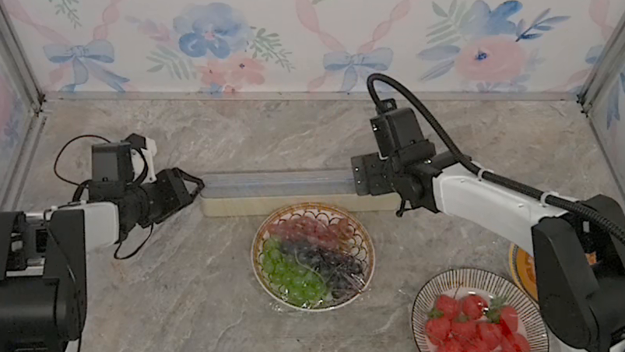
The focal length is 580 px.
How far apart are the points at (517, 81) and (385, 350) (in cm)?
67.7
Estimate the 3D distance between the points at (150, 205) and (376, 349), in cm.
41.4
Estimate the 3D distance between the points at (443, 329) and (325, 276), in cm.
19.3
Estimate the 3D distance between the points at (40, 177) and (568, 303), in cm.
92.7
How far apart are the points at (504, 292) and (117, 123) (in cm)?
79.5
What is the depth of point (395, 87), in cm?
76.8
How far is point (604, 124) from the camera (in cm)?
123.4
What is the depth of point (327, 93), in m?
1.273
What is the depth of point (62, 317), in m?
0.524
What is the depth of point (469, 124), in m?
1.195
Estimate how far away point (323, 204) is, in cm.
100.9
